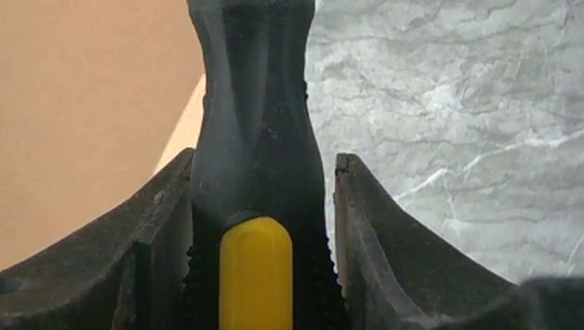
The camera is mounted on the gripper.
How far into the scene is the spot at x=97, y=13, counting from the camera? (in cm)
34 centimetres or so.

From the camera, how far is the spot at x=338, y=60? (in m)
Looks like 0.29 metres.

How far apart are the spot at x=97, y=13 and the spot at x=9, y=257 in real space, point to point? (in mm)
About 143 millimetres, straight-line.

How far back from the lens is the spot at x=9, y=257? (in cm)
Its depth is about 37 centimetres.

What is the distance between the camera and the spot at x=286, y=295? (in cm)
11 centimetres or so.

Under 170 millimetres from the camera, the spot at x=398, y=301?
Yes

